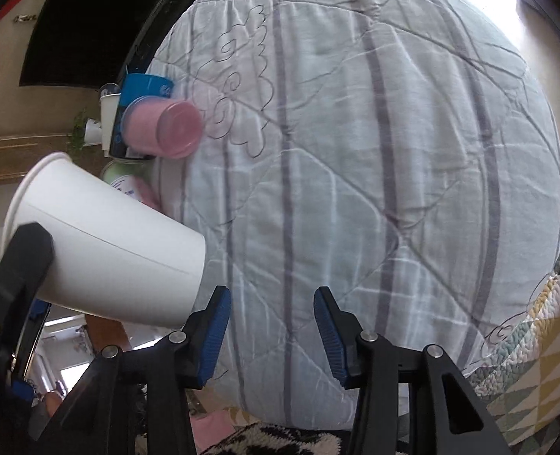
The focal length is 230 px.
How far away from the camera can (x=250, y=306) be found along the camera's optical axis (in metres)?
0.185

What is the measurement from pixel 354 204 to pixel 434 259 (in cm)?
5.6

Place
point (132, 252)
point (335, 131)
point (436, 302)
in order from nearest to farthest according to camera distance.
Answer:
point (132, 252) → point (436, 302) → point (335, 131)

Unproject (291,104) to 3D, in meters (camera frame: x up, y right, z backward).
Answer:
(0.084, 0.009, -0.145)

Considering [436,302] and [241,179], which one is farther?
[241,179]

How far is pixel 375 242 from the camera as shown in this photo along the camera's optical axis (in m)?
0.123

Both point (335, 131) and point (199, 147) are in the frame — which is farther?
point (199, 147)

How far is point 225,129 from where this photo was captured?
0.607 feet

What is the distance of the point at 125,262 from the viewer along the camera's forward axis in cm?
7.6

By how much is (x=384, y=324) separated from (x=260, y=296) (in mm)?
97

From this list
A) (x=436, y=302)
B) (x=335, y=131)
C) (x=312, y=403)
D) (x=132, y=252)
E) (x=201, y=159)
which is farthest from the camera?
(x=201, y=159)

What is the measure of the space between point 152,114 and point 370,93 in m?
0.175

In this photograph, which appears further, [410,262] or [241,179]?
[241,179]

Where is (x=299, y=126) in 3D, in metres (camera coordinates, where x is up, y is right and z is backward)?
(0.066, 0.013, -0.144)

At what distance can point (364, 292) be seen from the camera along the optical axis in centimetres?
12.9

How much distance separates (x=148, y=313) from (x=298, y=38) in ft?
0.655

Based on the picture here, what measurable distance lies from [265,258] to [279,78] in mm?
135

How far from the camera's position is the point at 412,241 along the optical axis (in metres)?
0.110

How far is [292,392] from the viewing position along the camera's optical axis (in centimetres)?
16.7

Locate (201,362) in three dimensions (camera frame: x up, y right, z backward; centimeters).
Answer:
(-4.6, -2.6, -6.7)

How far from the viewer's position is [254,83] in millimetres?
161

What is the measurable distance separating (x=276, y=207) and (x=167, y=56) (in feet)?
0.975

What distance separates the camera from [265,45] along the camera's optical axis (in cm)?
15.0
